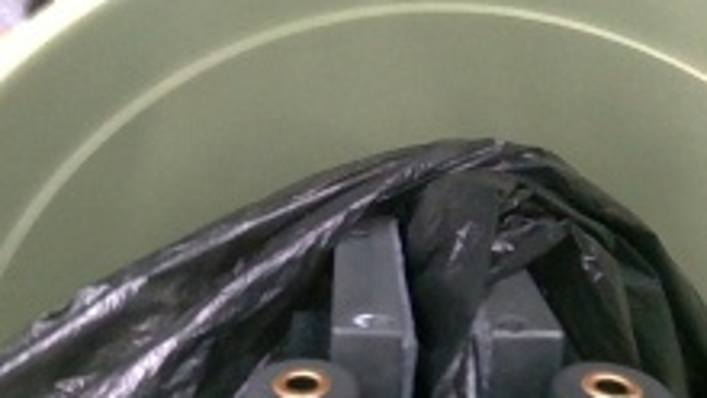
Prompt: Depth reading at point (268, 36) in millimeters? No need to be exact.
Response: 182

Prompt: Say whether point (554, 274) is located less than 160 mm from the camera that shot this.
Response: Yes.

Prompt: I'm trying to tell which is farther from the camera, point (374, 146) or point (94, 69).
Response: point (374, 146)

Prompt: Find the real distance, not the image one, between point (695, 274) and point (522, 345). [millimeters] No need to be exact.
Response: 133

Prompt: what is the distance from camera to point (8, 197) minus the distance to point (522, 345)
[millimeters] No need to be exact.
Response: 76

